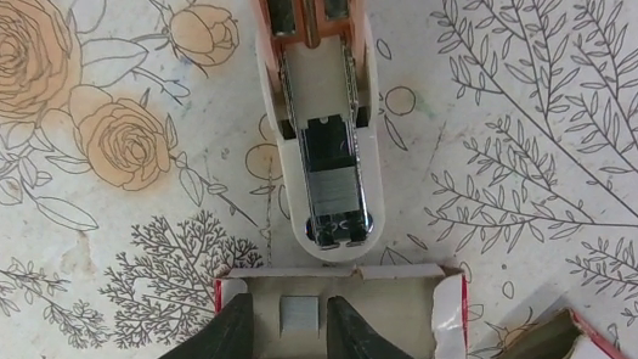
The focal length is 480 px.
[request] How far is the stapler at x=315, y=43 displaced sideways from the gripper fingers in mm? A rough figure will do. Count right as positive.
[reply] +6
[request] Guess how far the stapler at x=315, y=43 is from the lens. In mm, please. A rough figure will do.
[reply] 110
